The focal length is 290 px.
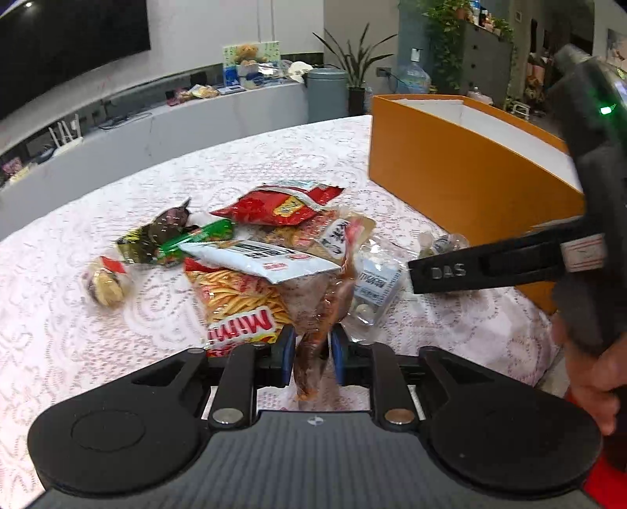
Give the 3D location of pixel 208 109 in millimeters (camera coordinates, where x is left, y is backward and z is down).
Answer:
(601, -1387, -857)

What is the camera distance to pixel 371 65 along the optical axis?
6.439 feet

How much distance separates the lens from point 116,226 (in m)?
0.327

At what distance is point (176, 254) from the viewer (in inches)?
10.39

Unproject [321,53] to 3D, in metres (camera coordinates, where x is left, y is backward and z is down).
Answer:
(-0.039, -1.707, -1.504)

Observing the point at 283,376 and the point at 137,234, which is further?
the point at 137,234

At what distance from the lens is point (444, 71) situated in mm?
2086

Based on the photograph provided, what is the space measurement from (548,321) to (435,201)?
0.175 m

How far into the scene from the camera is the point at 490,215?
0.783 ft

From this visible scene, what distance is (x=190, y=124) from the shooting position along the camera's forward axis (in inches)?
54.77

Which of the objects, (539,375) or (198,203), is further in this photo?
(198,203)

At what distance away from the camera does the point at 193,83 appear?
1475 millimetres

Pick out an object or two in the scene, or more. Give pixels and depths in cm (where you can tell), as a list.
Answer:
- red packet (278, 203): 26.3 cm
- grey counter (196, 106): 134.3 cm
- green packet (200, 236)
- plant (352, 59): 168.8 cm
- small round snack (104, 282): 21.3 cm
- pink-white lace cloth (59, 333)

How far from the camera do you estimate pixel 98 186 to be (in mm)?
1288

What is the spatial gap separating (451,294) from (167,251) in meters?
0.266

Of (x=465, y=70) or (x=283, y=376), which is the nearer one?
(x=283, y=376)

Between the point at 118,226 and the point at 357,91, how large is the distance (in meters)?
1.966

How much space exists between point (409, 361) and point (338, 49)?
2.238 m
